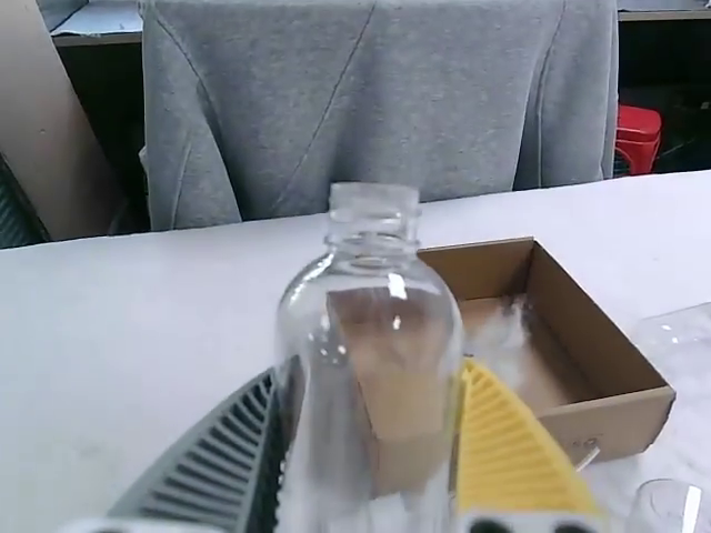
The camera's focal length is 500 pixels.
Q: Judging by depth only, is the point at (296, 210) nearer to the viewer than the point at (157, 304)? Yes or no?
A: no
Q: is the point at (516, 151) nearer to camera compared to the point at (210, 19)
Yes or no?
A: no
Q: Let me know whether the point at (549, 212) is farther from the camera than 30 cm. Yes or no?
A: yes
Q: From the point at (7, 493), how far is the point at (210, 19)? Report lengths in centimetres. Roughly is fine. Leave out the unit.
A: 39
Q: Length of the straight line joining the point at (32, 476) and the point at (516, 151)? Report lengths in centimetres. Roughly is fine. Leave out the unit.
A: 50
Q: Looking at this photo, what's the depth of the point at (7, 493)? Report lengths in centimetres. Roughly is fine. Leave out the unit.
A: 29
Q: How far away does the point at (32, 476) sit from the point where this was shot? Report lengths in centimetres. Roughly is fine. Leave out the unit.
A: 30
